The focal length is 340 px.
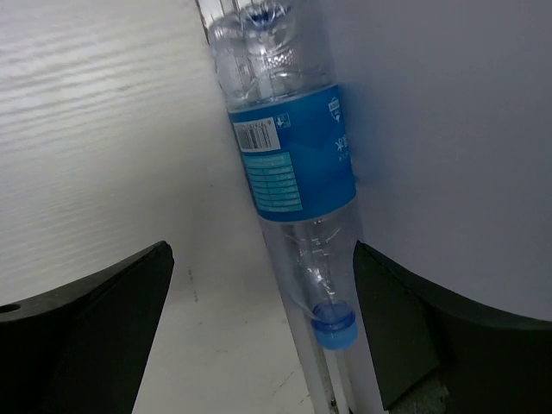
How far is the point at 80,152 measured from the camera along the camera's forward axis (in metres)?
0.180

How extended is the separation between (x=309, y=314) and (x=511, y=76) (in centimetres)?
18.7

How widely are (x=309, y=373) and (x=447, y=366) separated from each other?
0.237 meters

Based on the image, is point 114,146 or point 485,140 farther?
point 114,146

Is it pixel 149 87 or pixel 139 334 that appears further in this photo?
pixel 149 87

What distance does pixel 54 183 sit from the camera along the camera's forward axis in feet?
0.588

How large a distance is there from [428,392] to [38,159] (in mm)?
198

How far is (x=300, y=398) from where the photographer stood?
28.5 cm

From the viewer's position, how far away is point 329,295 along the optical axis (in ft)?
0.781

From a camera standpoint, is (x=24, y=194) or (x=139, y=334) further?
(x=24, y=194)

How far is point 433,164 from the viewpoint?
15.5 cm

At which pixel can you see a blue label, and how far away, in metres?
[293, 165], 0.180 metres

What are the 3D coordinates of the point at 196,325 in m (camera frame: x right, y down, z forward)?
(-0.055, 0.078, 0.232)

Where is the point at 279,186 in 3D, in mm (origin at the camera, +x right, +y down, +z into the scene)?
(2, -14, 189)

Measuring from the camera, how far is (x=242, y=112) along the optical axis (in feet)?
0.584

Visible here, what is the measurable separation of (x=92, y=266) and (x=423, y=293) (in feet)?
0.600

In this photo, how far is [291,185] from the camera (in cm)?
18.5

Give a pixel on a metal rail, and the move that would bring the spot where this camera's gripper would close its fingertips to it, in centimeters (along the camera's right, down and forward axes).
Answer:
(321, 383), offset (4.5, 13.1, 14.0)

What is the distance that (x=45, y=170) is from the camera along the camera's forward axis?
176 mm
